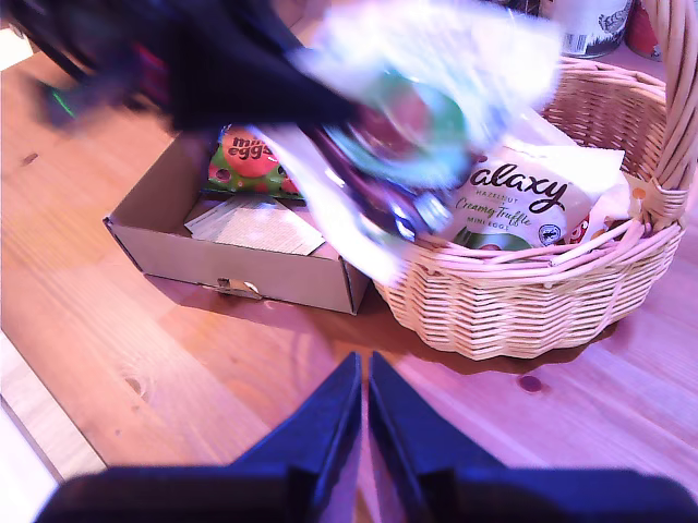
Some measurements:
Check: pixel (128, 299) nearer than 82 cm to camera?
yep
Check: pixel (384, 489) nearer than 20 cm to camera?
yep
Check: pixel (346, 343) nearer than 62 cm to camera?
yep
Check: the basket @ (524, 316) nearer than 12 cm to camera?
nope
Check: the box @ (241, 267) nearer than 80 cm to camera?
yep
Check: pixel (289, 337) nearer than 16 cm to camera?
nope
